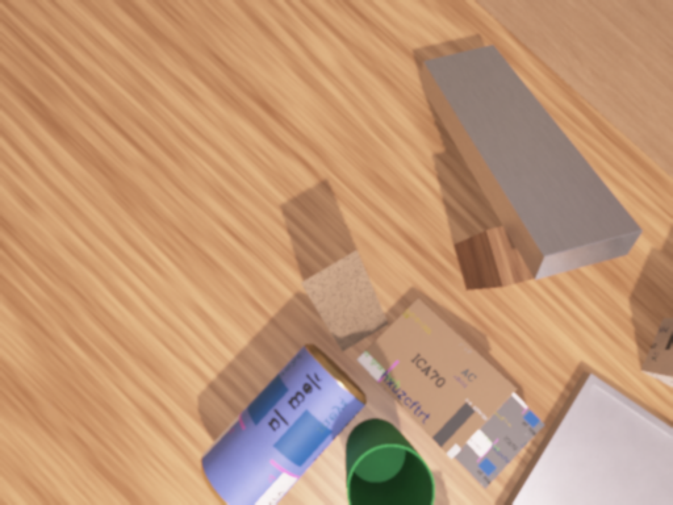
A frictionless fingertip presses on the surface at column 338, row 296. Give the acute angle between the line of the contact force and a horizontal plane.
40 deg.
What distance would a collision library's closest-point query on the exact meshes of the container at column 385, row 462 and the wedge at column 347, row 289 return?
2.4 inches.
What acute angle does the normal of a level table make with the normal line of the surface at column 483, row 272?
90 deg.
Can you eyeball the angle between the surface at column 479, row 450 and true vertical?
90 deg.
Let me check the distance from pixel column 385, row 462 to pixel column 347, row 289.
5.9 inches.
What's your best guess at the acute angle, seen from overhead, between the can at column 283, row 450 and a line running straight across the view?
47 deg.
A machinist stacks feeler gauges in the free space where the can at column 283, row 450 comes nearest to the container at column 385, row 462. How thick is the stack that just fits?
0.4 inches.
